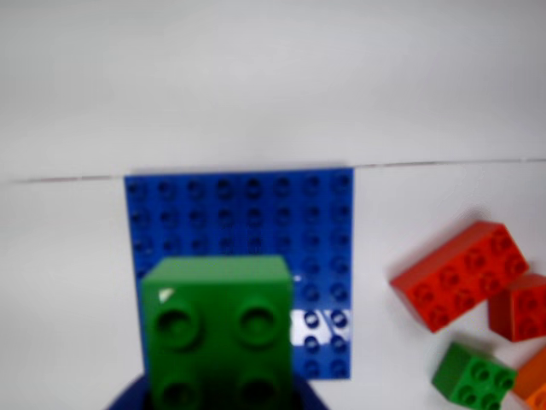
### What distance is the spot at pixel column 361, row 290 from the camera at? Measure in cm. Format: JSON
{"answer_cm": 40.7}

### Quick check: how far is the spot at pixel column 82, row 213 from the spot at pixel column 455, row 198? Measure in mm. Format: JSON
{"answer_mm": 201}

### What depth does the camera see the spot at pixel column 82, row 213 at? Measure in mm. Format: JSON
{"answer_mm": 395}

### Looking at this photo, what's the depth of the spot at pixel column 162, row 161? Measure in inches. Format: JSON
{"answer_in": 15.4}

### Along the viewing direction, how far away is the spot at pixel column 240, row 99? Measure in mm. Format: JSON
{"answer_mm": 389}

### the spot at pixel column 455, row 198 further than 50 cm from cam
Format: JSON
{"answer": false}

